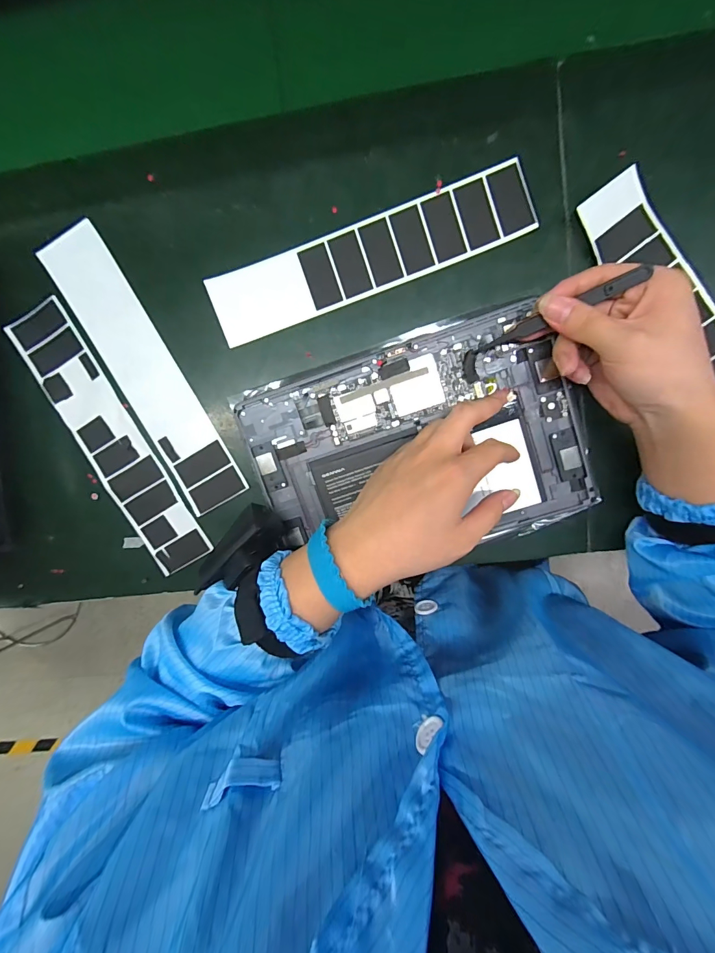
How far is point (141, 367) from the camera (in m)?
0.346
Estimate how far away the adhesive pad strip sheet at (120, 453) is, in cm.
35.7
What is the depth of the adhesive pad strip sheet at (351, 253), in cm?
31.5
